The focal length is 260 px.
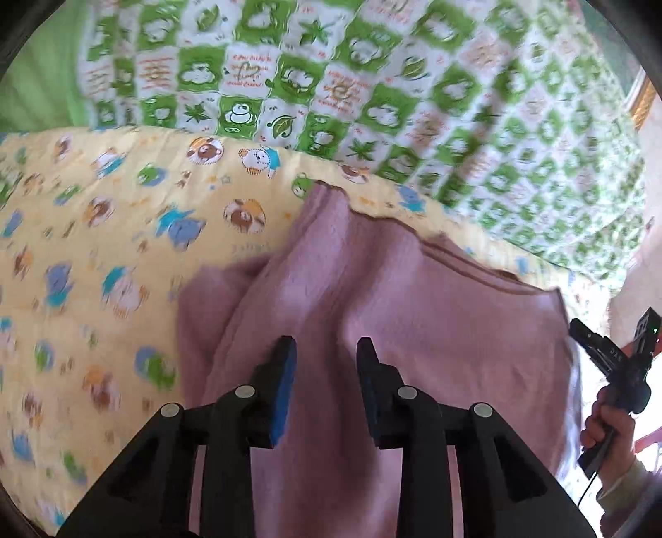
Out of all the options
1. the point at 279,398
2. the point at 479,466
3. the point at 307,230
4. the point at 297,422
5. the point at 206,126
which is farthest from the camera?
the point at 206,126

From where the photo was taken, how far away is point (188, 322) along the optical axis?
128 mm

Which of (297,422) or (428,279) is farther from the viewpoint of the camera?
(428,279)

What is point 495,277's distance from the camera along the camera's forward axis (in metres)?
0.221

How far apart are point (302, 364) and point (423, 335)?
0.085 m

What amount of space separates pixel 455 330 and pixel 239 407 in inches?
6.41

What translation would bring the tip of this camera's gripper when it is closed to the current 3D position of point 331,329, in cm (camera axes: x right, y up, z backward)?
(0.3, 0.7, -0.9)

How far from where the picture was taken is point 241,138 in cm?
20.6

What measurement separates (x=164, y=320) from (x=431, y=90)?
263mm

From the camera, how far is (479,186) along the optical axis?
240mm

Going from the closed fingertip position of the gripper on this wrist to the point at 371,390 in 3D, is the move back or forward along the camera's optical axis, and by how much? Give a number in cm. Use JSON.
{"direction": "back", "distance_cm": 4.9}

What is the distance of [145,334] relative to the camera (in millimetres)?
124

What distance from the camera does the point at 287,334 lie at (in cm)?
12.4

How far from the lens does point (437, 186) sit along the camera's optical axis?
0.247 metres

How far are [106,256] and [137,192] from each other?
0.055m

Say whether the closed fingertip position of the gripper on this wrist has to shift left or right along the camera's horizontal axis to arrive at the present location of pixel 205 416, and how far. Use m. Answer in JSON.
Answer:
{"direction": "left", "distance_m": 0.039}

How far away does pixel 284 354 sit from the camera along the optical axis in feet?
0.327

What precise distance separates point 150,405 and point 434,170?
30.9 centimetres

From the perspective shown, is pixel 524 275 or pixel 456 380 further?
pixel 524 275

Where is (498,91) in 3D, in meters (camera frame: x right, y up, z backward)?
(0.152, 0.166, -0.141)

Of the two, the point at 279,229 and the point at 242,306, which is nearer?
the point at 242,306

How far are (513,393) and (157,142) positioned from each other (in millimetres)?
389

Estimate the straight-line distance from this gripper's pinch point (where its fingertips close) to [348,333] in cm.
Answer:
1.5

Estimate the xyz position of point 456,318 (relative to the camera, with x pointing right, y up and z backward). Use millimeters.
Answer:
(100, -30, -178)

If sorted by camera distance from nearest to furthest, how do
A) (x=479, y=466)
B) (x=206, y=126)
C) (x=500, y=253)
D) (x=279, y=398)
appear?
(x=479, y=466)
(x=279, y=398)
(x=206, y=126)
(x=500, y=253)

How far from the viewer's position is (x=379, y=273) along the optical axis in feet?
0.521

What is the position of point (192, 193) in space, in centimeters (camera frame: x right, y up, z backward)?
(-9.9, 6.3, -16.4)
